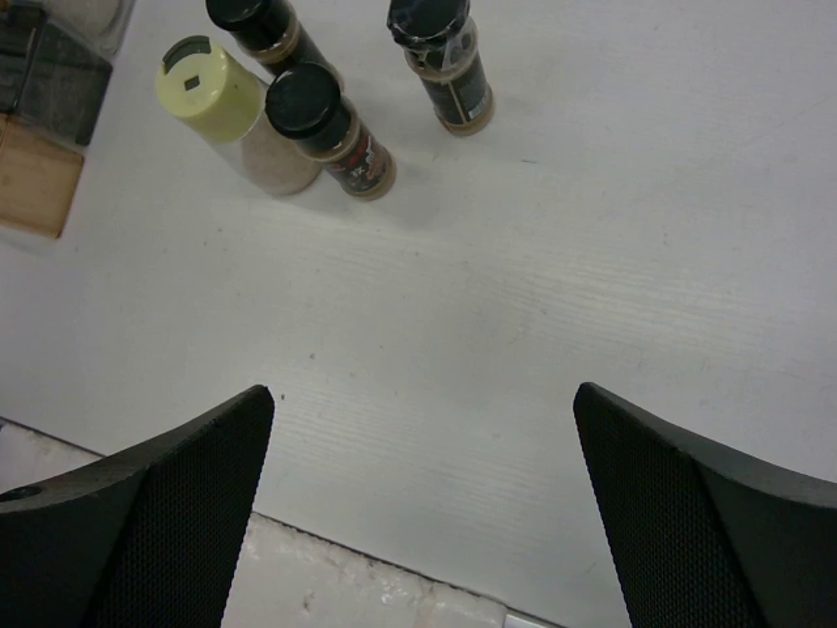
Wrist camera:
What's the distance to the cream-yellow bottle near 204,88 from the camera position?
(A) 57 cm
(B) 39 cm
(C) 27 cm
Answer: C
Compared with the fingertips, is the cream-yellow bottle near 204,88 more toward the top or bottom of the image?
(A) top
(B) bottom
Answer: A
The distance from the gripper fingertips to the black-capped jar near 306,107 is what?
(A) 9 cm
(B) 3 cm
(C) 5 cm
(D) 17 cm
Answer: D
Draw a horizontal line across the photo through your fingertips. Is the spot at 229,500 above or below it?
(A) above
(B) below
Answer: B
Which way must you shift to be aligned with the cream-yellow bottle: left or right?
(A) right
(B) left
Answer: B
